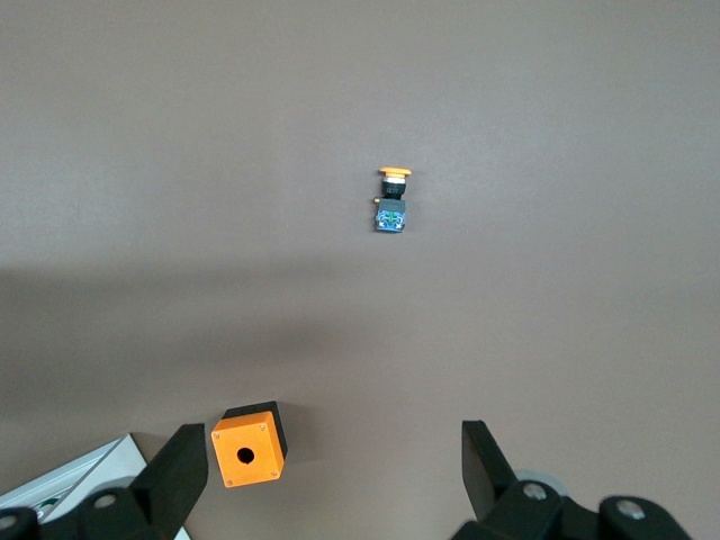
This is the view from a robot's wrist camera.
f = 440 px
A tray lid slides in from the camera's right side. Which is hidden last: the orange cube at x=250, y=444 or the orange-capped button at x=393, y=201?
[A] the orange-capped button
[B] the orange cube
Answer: [B]
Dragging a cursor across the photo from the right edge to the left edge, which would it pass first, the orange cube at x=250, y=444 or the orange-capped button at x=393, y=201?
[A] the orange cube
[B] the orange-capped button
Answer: [B]
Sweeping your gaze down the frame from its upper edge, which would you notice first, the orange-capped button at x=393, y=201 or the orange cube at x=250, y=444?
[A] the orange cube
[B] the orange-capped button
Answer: [B]
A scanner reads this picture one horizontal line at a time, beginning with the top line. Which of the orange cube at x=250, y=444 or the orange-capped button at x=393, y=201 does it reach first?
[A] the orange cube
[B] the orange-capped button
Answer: [B]
